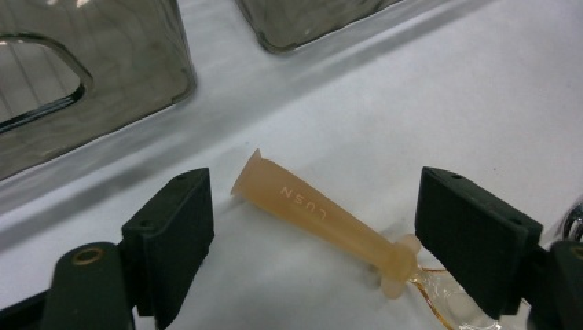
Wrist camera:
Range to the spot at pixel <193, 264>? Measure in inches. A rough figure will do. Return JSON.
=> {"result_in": 3}
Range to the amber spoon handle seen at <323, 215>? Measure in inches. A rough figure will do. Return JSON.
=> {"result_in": 4}
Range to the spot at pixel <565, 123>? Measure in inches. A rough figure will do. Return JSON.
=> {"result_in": 6}
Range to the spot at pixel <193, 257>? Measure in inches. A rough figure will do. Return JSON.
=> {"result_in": 3}
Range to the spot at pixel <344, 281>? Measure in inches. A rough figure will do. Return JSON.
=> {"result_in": 5}
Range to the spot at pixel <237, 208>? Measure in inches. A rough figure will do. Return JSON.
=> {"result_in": 5}
